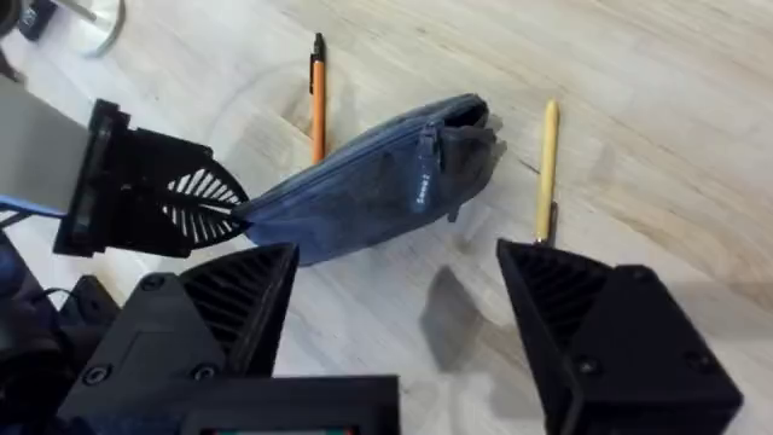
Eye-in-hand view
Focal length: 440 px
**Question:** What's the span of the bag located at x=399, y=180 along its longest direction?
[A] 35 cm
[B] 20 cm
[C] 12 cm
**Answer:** [B] 20 cm

